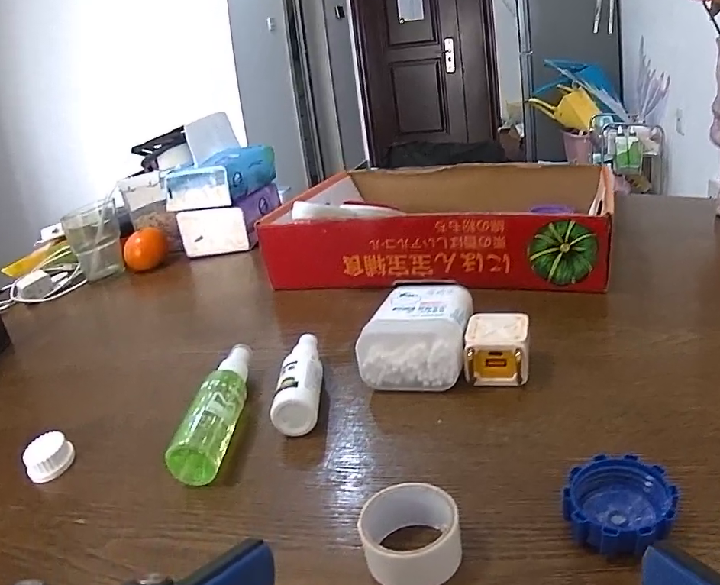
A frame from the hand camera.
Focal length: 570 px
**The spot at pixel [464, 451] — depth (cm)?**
30.0

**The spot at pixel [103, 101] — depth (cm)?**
304.9

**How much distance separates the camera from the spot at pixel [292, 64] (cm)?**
363.6

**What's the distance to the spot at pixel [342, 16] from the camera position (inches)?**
176.9

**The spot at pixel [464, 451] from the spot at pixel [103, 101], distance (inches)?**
135.4

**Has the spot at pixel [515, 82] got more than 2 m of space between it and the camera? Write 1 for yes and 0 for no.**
1

